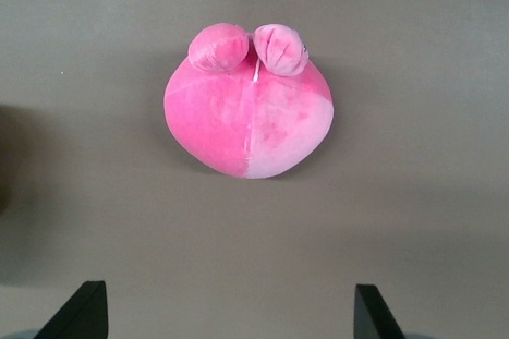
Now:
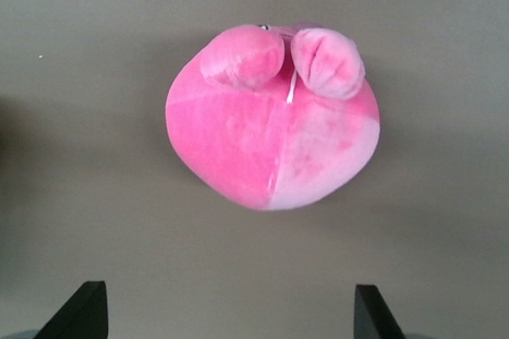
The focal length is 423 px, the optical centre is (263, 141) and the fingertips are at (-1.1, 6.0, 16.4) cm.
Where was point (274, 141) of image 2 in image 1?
[246, 112]
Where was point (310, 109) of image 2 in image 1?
[271, 86]
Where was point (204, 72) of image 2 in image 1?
[191, 59]
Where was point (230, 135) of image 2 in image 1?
[214, 111]
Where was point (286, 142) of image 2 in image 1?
[254, 111]
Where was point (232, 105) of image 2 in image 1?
[214, 87]
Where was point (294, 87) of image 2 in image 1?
[258, 70]
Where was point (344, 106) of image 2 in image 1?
[299, 85]
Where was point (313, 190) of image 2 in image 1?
[281, 155]
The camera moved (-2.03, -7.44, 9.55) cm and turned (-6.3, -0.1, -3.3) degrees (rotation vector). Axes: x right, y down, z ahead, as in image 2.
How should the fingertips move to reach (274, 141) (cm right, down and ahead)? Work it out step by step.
Same point in image 1: (246, 112)
Lens distortion: small
Corrected for the turn = (246, 112) rotated by (6.3, 0.1, 3.3) degrees = (250, 64)
Disparity in y = 64 − 141 = -77 px
Pixels from centre = 64 − 141 = -77 px
Depth = (focal length × move down − pixels from centre × move ahead) / disparity = (423 × (-7.44) − (-77) × 9.55) / (-77) = (-3147.12 − (-735.35)) / (-77) = -2411.77 / (-77) = 31.3 cm
Right of the camera = (x − centre x) × depth / focal length = (274 − 263) × 31.3 / 423 = 0.8 cm
Down from the camera = (y − centre y) × depth / focal length = (141 − 141) × 31.3 / 423 = 0.0 cm
Offset = (right, down, depth) − fingertips = (0.8, 0.0, 31.3) − (-1.1, 6.0, 16.4) = (1.9, -6.0, 14.9) cm
Is that point where the fingertips would close? no
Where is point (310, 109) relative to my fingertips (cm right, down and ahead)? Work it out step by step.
Same point in image 1: (271, 86)
Lens distortion: small
Corrected for the turn = (271, 86) rotated by (6.3, 0.1, 3.3) degrees = (276, 38)
Disparity in y = 38 − 109 = -71 px
Pixels from centre = 38 − 141 = -103 px
Depth = (focal length × move down − pixels from centre × move ahead) / disparity = (423 × (-7.44) − (-103) × 9.55) / (-71) = (-3147.12 − (-983.65)) / (-71) = -2163.47 / (-71) = 30.5 cm
Right of the camera = (x − centre x) × depth / focal length = (310 − 263) × 30.5 / 423 = 3.4 cm
Down from the camera = (y − centre y) × depth / focal length = (109 − 141) × 30.5 / 423 = -2.3 cm
Offset = (right, down, depth) − fingertips = (3.4, -2.3, 30.5) − (-1.1, 6.0, 16.4) = (4.5, -8.3, 14.1) cm
Is that point where the fingertips would close? no
